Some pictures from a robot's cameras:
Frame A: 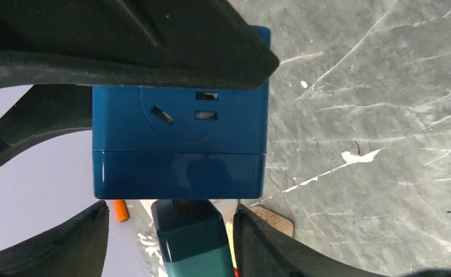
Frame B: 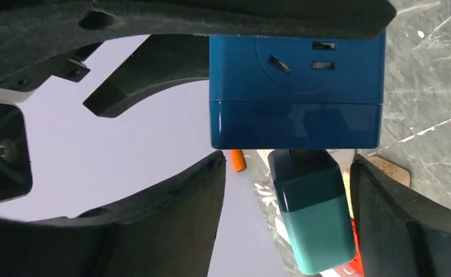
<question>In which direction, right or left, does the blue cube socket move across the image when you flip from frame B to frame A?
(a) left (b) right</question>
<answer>(a)</answer>
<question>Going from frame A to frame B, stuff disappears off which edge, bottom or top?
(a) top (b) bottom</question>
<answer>(a)</answer>
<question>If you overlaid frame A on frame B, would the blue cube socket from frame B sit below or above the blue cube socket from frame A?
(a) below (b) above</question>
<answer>(b)</answer>
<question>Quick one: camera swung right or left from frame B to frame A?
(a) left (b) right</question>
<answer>(b)</answer>
